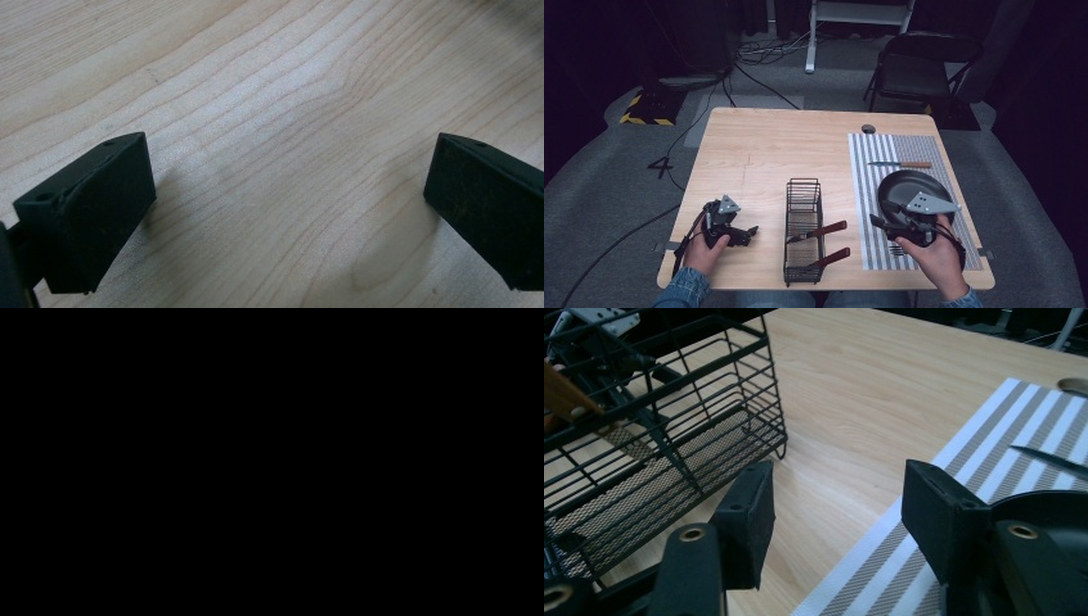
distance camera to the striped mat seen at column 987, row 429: 297 millimetres
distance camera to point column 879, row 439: 299 millimetres
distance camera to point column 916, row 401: 341 millimetres
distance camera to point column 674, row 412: 366 millimetres
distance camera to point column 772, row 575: 209 millimetres
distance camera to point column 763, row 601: 197 millimetres
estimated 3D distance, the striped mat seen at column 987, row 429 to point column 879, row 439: 116 millimetres
